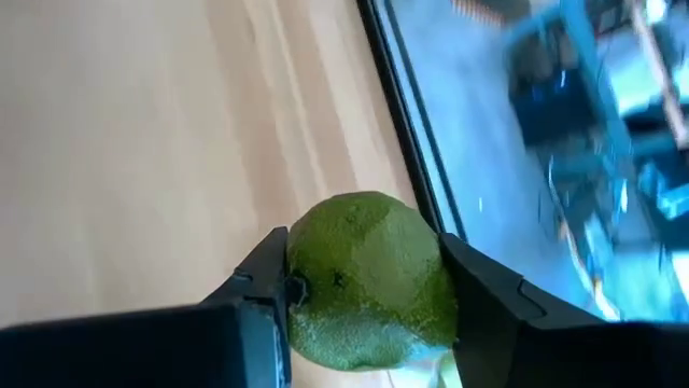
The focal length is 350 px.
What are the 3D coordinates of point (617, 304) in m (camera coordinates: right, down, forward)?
(2.065, 0.829, 2.613)

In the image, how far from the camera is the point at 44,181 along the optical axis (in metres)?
0.262

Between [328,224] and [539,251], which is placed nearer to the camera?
[328,224]

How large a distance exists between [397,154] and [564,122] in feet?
8.827

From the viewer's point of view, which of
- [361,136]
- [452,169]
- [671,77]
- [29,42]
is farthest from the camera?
[671,77]

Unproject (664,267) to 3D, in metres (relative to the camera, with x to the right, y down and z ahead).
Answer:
(2.188, 0.500, 2.363)

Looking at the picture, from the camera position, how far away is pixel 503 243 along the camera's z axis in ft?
7.077

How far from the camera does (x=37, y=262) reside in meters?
0.249

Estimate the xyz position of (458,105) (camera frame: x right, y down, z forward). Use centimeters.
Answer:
(74.3, -58.0, 226.6)

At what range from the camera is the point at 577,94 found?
255.1 centimetres

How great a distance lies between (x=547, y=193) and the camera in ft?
8.752

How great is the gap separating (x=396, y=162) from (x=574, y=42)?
289.1 cm

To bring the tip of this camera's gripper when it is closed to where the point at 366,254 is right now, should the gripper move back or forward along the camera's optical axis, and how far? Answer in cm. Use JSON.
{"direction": "back", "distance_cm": 2.6}

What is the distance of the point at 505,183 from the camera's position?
2.358m

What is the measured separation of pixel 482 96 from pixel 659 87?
1064 millimetres

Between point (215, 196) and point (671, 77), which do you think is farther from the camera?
point (671, 77)

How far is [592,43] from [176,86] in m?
3.073

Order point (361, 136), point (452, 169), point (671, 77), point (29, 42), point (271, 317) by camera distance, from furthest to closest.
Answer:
point (671, 77) > point (452, 169) > point (361, 136) > point (29, 42) > point (271, 317)

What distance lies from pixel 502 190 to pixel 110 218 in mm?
2379

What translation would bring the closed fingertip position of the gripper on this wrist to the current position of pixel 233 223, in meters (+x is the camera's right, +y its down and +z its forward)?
(-0.118, 0.010, 0.230)

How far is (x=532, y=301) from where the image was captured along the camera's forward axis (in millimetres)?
66

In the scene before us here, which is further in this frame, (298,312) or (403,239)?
(403,239)

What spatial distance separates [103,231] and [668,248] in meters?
3.178

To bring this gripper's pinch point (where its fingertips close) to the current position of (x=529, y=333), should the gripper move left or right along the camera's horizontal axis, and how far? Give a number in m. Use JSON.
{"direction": "right", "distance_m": 0.021}

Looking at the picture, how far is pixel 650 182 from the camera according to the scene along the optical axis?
2356 mm

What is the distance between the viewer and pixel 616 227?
2526 millimetres

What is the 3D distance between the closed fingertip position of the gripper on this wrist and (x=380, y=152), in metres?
0.384
